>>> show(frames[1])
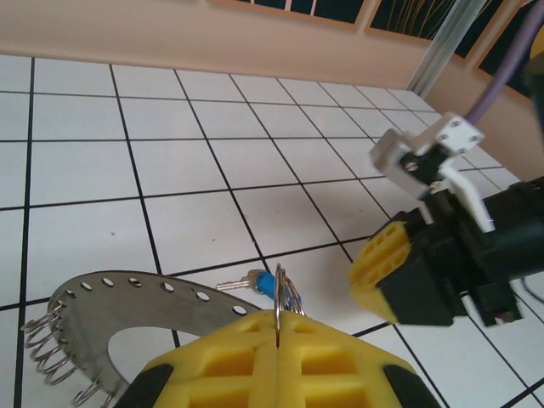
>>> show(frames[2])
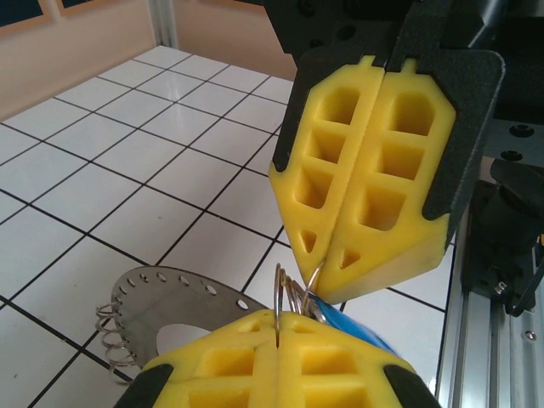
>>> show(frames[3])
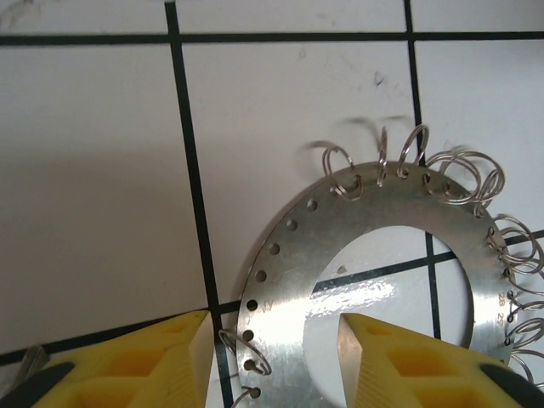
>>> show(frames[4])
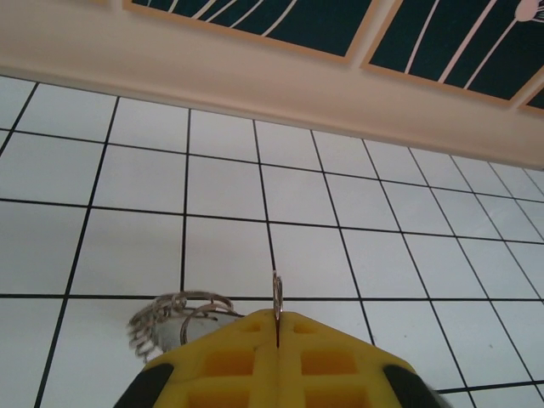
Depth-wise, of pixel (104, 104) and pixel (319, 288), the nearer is pixel (319, 288).
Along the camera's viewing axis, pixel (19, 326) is 27 cm out.
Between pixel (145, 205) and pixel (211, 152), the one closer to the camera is pixel (145, 205).
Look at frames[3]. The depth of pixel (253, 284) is 13 cm.
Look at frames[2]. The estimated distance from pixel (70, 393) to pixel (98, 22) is 69 cm.
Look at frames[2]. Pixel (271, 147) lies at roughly 53 cm from the camera.
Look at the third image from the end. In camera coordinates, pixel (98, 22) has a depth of 68 cm.
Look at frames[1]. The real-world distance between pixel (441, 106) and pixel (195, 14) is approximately 64 cm.
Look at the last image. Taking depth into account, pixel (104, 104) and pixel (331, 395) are 50 cm apart.
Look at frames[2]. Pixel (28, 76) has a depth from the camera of 60 cm.
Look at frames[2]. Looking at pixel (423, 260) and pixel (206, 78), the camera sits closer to pixel (423, 260).
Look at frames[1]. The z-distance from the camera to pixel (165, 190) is 37 cm.
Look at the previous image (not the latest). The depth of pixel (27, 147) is 11 cm.
